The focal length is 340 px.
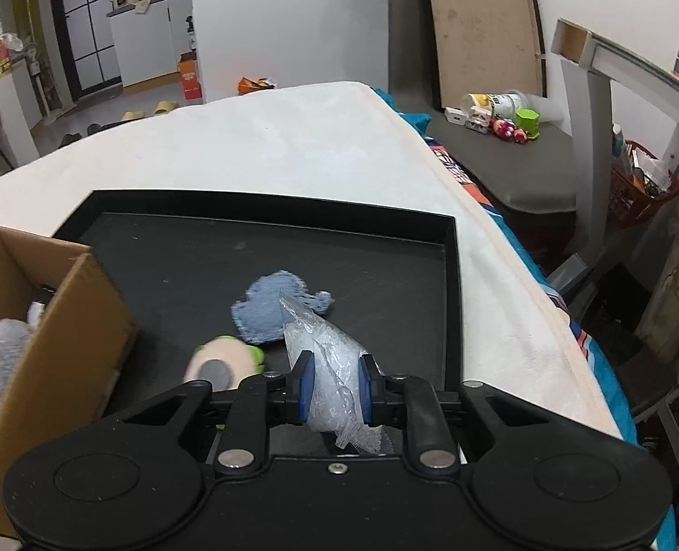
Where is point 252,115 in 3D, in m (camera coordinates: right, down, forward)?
(-0.145, -0.270, 0.520)

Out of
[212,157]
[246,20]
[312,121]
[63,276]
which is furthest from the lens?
[246,20]

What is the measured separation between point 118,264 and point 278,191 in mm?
191

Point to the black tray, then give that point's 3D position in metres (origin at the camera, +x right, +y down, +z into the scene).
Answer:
(374, 268), at (0.029, -0.006, 0.287)

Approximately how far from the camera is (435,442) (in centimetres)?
6.1

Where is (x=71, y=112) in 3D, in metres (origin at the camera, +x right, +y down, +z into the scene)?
(-2.323, -1.417, 2.038)

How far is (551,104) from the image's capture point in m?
0.646

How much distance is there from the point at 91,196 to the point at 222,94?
1.274m

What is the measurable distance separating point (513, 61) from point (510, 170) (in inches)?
16.50

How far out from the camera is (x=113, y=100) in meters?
2.012

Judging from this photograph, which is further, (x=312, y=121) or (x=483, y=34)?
(x=483, y=34)

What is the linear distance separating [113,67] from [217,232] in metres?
3.243

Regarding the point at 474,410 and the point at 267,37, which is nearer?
the point at 474,410

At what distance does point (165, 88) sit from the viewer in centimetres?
201.1

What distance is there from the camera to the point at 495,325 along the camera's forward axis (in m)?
0.247

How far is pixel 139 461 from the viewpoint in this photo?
1.92 inches

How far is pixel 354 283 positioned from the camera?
0.909 ft

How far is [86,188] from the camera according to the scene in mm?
401

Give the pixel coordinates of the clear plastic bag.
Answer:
[328, 360]
